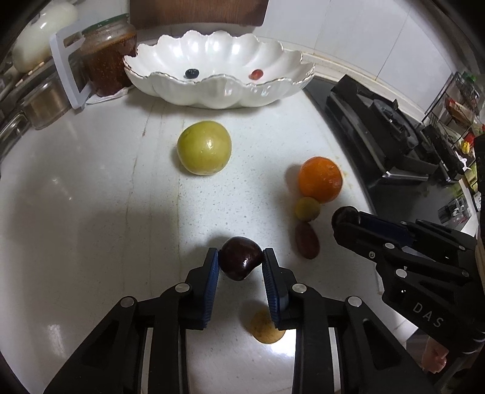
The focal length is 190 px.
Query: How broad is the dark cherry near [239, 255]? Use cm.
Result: 2.7 cm.
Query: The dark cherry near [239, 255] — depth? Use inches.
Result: 4.3 in.
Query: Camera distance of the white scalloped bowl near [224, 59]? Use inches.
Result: 11.3 in.
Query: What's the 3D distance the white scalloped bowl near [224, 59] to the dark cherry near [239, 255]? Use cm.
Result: 36.8 cm.
